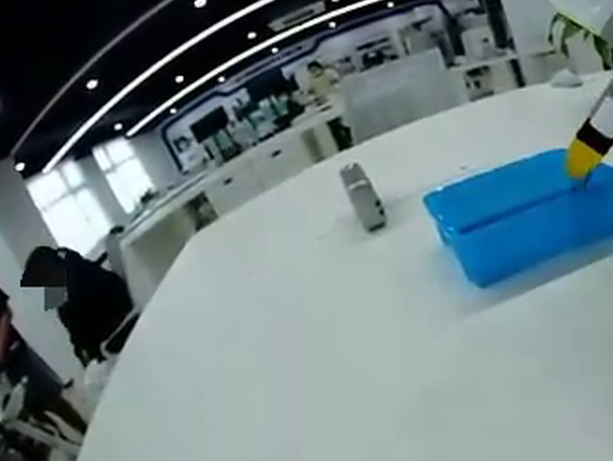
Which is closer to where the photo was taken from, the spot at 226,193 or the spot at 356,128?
the spot at 356,128
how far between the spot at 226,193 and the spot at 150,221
0.8 meters
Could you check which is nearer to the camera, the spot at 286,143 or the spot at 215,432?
the spot at 215,432
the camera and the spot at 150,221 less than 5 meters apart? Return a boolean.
true
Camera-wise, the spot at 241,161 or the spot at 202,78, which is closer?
the spot at 241,161
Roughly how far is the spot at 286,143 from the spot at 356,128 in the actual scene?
1.1 meters
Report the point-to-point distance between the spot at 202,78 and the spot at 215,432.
5.7 meters
